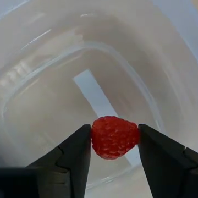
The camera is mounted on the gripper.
The distance from the fingertips to the red berry at pixel [114, 136] is 1.3 cm.
